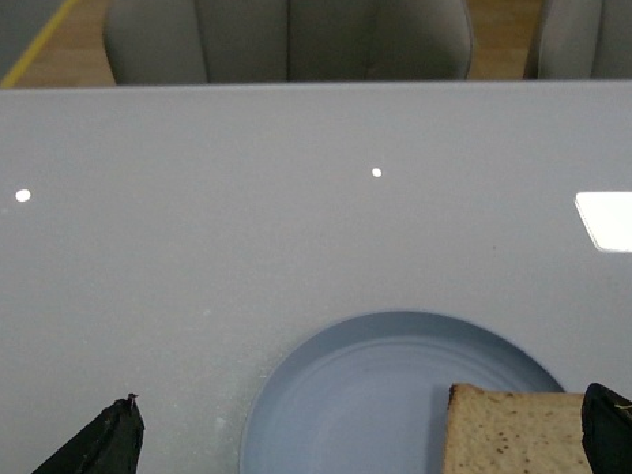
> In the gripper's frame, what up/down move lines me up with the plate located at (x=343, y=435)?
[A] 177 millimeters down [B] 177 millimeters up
[A] 177 millimeters down
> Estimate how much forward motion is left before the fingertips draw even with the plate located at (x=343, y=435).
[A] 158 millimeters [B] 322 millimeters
[A] 158 millimeters
